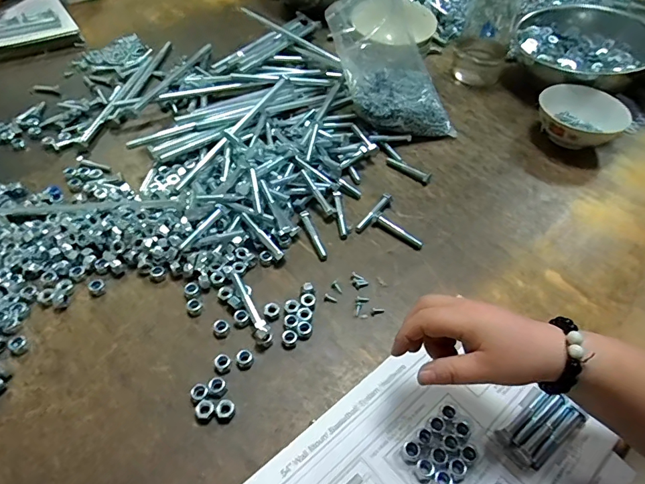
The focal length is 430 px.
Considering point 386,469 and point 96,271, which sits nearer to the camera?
point 386,469

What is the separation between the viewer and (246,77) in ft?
2.297

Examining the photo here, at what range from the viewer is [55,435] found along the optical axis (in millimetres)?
386

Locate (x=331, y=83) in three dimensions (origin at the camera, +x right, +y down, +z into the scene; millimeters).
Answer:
(16, -270, 735)

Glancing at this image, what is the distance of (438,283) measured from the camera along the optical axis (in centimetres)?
50.2

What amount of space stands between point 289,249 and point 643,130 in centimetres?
65.1

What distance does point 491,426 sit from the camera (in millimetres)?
383

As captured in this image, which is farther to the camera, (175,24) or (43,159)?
(175,24)

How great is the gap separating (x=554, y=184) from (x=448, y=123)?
0.185 metres

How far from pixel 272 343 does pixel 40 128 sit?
507mm

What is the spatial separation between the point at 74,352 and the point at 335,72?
22.64 inches

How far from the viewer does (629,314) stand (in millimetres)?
469

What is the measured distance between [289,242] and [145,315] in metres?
0.178

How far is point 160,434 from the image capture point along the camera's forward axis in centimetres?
38.6

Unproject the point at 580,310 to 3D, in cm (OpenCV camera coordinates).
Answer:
(29.5, 7.8, 47.8)

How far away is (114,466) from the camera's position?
0.372 metres

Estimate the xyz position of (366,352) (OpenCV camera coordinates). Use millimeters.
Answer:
(45, 114, 441)

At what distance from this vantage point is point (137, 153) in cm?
64.3

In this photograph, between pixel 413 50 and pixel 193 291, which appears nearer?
pixel 193 291

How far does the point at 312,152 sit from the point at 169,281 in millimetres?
259

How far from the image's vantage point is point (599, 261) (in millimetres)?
524

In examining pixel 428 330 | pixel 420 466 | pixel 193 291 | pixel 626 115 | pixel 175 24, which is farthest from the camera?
pixel 175 24

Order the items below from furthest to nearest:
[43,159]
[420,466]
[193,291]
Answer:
[43,159], [193,291], [420,466]
